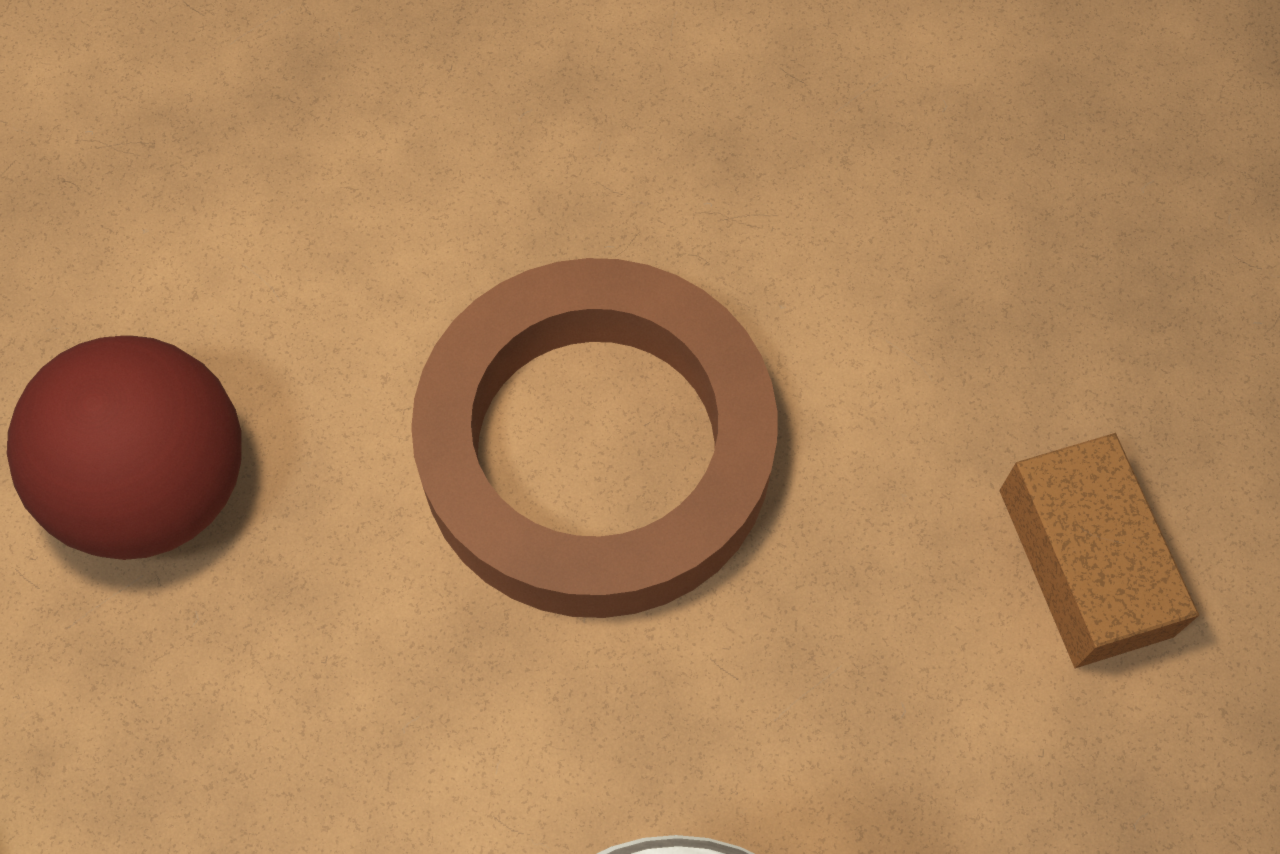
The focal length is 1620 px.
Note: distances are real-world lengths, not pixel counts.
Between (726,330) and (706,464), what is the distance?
0.044 meters

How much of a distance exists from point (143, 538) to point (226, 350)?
89mm

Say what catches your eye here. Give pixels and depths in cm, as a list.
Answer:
- ball [124,447]: 45.0 cm

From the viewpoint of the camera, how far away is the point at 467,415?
0.497 meters

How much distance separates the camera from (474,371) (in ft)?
1.650

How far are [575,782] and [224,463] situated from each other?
0.139m

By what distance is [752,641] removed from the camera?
0.495m

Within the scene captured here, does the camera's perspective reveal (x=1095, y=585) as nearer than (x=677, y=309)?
Yes

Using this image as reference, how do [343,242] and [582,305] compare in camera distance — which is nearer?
[582,305]

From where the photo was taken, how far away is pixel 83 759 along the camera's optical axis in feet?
1.574

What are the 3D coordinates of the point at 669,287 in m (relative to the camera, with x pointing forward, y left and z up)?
(0.515, -0.009, 0.044)

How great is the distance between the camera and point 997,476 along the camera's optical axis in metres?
0.516

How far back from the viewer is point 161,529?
0.465 metres

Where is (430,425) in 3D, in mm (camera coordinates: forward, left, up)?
(496, 64, 0)

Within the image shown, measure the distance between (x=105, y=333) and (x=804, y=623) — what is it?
0.812 ft

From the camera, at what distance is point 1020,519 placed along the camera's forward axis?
0.501 meters

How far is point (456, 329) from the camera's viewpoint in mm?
509
